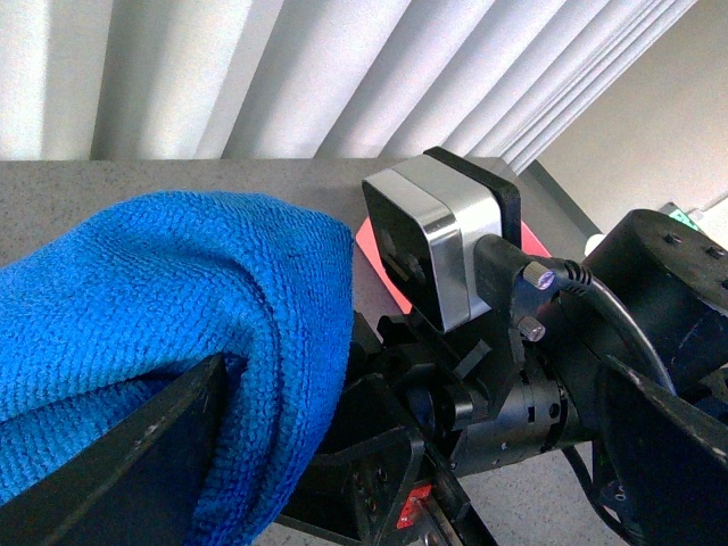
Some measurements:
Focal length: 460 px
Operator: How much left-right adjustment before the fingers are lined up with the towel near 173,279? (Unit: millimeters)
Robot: 50 mm to the left.
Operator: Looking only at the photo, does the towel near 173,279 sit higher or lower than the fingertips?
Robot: In the photo, the towel near 173,279 appears higher than the fingertips.
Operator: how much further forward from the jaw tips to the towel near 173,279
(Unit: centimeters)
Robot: That'd be 0.8 cm.
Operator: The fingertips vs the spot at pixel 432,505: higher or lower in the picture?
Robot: The fingertips are higher in the picture.
